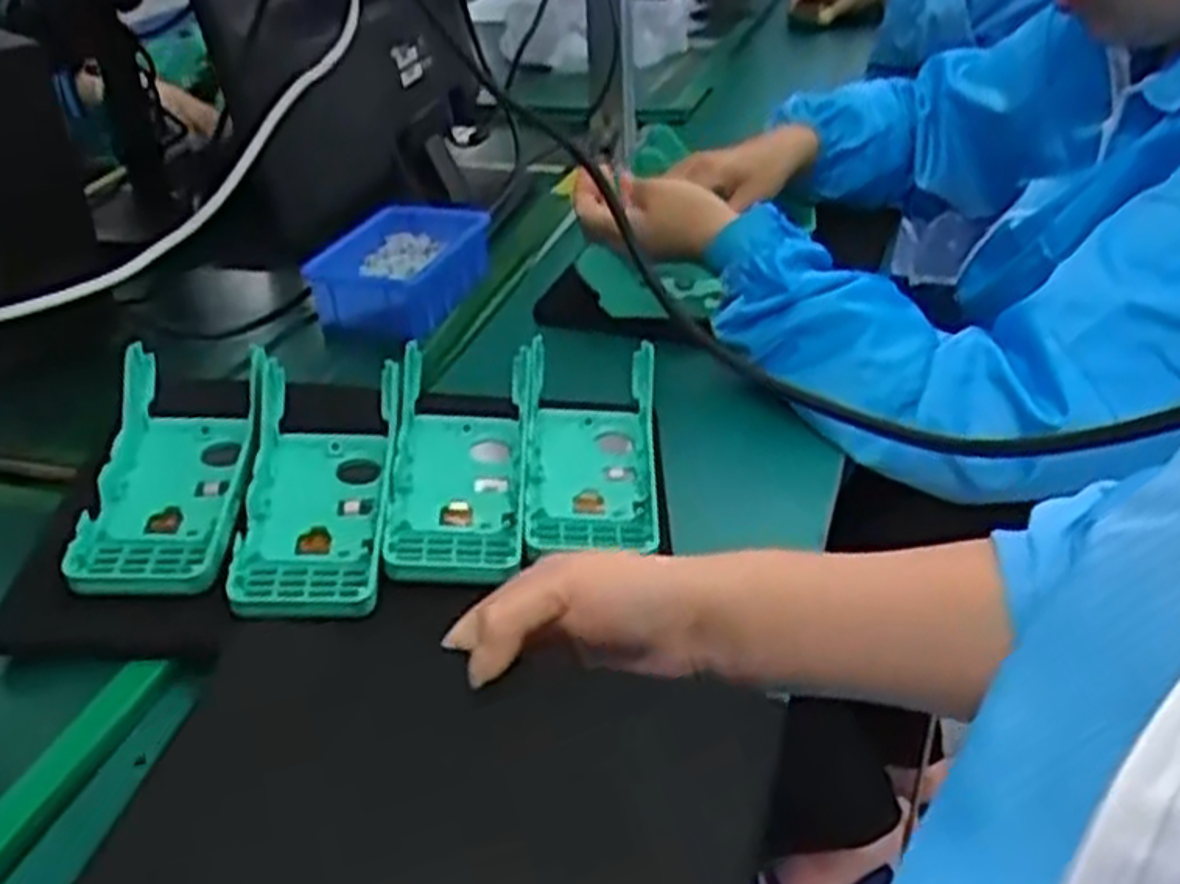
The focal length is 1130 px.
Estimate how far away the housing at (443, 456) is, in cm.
64.2
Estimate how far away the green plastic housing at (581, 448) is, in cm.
66.7
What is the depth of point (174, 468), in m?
0.596
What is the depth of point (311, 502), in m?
0.589
